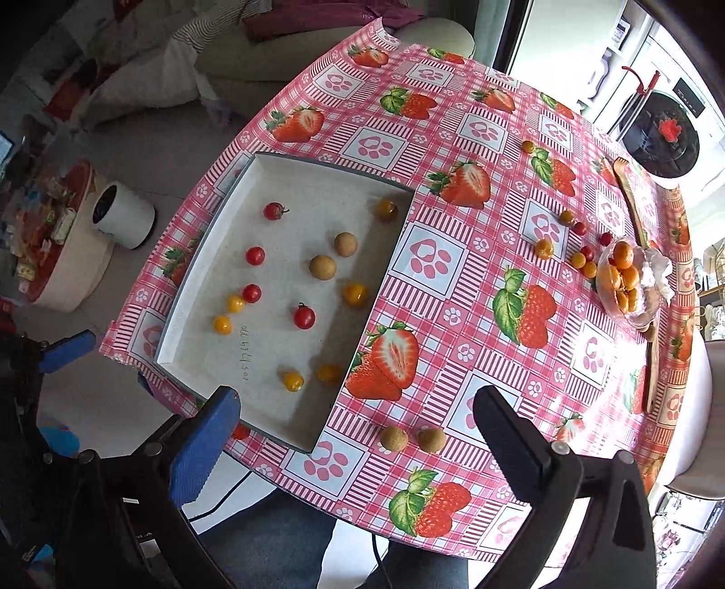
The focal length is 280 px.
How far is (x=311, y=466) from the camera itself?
0.258m

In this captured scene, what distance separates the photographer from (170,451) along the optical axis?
6.3 centimetres

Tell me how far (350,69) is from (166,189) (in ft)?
3.725

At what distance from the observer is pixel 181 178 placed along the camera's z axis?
3.382 ft

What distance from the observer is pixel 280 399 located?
27.0 cm

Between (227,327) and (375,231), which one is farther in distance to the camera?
(375,231)

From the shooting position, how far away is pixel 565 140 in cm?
32.0

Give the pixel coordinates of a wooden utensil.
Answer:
(632, 204)

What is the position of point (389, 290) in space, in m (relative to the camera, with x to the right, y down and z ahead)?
(0.036, -0.020, 0.289)

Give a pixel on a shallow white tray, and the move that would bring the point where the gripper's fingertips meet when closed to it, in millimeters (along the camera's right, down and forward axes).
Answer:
[290,172], offset (-83, -208, 185)

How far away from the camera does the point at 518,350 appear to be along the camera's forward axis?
266mm

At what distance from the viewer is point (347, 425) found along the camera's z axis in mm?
266

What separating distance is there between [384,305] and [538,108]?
0.492 meters

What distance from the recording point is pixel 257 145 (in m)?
0.321

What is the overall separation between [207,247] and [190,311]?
0.080 meters

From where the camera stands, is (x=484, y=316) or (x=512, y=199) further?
(x=512, y=199)

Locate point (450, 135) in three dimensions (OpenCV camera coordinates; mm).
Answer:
(136, -249, 327)

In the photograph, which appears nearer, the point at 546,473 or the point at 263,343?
the point at 546,473

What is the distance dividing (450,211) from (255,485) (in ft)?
3.198
